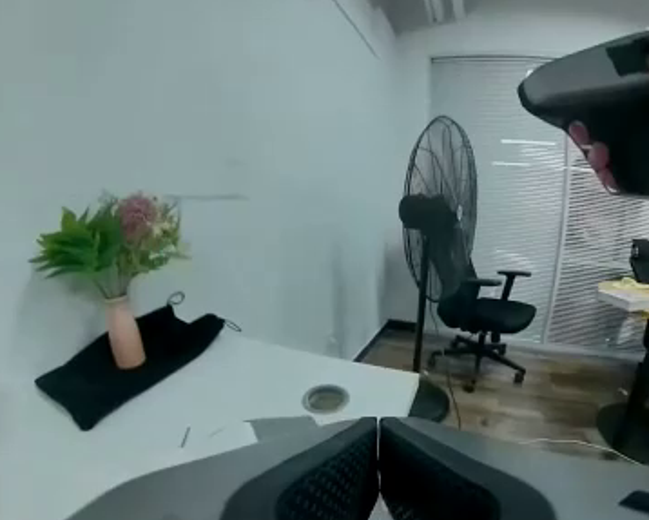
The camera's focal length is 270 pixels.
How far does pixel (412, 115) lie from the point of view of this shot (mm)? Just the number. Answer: 1960
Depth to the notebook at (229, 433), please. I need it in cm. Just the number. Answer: 28.6
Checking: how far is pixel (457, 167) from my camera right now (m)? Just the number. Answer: 1.037
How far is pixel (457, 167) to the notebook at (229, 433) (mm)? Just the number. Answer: 1168
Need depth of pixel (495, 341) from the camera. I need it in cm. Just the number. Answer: 145.8
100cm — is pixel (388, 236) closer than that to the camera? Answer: no
